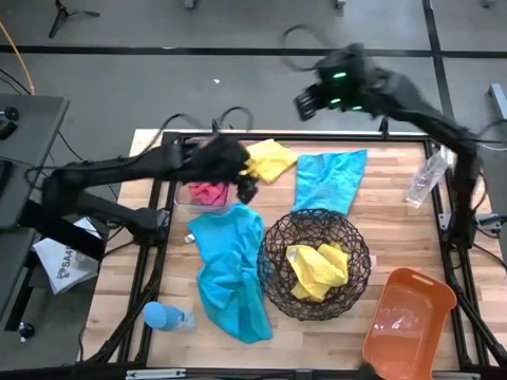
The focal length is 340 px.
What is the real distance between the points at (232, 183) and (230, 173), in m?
0.039
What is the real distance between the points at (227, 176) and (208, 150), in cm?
12.5
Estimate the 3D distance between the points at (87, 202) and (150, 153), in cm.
20.9
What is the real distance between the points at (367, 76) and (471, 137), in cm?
24.2
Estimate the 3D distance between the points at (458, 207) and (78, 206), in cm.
87.7
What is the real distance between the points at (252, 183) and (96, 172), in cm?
32.3
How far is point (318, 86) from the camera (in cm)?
75.6
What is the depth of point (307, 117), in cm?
72.5
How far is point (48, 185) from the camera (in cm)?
68.5
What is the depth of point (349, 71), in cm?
61.3
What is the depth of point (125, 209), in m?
0.860
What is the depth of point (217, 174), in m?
0.770
